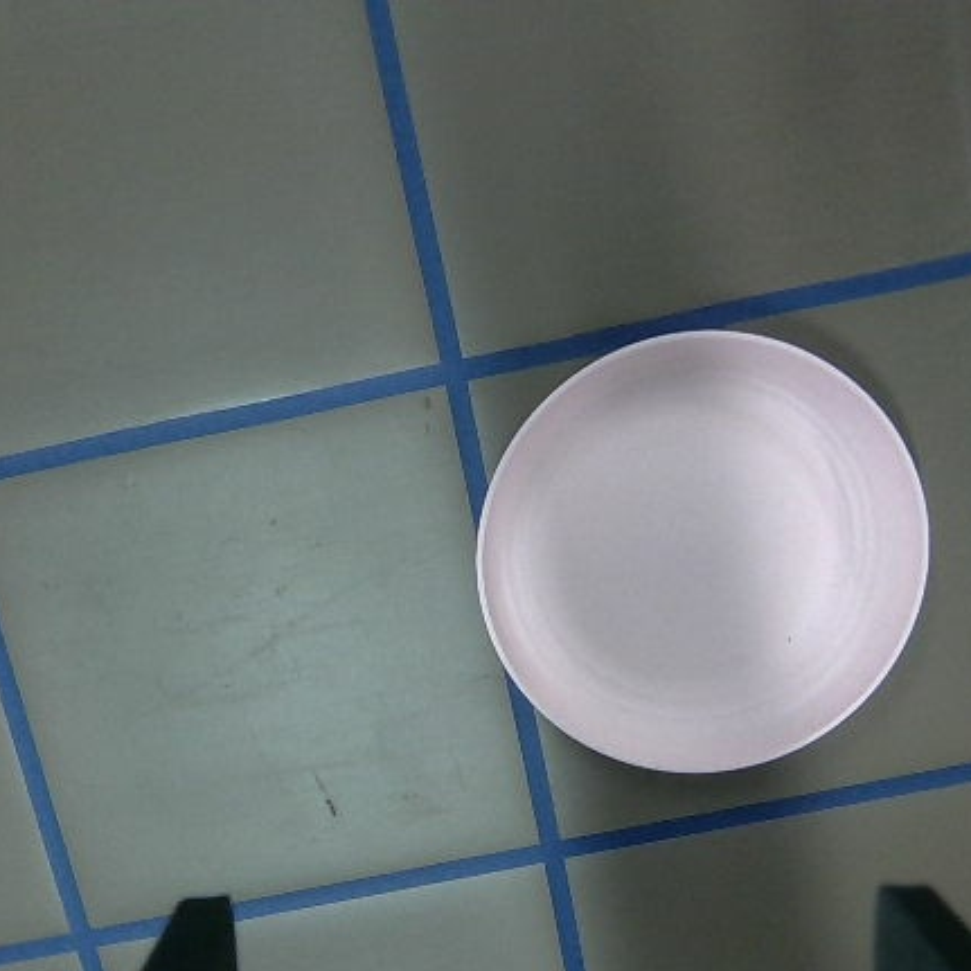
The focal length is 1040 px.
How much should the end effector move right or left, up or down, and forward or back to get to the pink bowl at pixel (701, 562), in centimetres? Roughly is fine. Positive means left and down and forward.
[-10, -1, 33]
